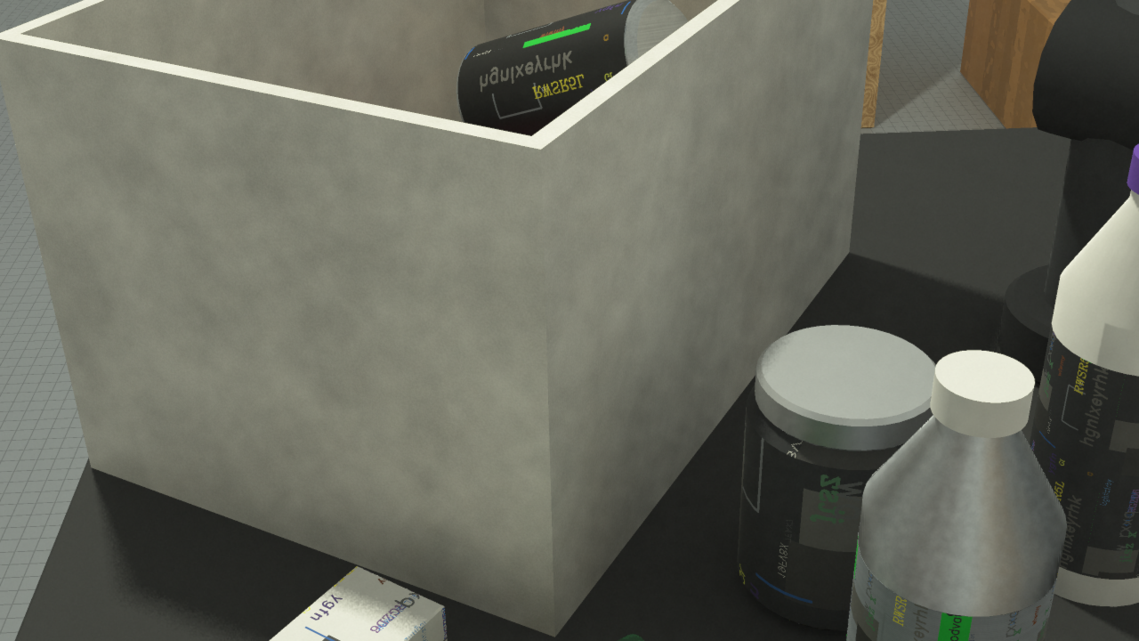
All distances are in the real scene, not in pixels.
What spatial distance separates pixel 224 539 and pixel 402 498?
0.105 m

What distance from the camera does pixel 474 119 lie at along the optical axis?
0.762m

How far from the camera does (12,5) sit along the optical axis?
424.3cm

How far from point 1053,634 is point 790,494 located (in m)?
0.132

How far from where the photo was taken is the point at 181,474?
661 mm

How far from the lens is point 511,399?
0.535m

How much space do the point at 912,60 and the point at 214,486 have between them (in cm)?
333.4

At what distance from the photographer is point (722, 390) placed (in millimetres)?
712

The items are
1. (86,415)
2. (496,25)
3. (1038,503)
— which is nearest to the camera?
(1038,503)

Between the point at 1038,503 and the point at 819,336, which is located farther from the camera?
the point at 819,336

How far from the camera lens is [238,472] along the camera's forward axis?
63.8cm

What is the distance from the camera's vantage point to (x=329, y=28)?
770 mm

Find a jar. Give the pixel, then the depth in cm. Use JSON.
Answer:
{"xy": [820, 460], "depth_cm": 54.1}

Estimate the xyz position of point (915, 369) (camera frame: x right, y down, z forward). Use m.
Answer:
(0.137, 0.020, 0.560)

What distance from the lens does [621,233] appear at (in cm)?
55.2

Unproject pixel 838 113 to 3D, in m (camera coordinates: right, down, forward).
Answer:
(0.149, -0.115, 0.782)

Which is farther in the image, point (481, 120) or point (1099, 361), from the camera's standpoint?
point (481, 120)

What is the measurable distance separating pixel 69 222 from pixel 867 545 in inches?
14.46
